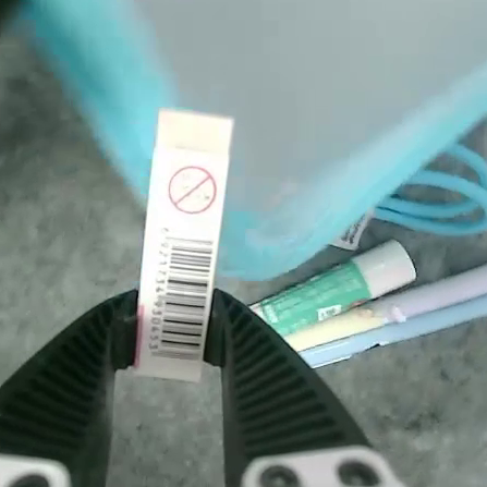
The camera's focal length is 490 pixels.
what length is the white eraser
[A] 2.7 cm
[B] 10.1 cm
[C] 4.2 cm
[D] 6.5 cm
[D]
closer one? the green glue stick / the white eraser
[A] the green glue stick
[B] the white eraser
[B]
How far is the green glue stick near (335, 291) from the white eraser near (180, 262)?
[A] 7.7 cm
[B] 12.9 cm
[B]
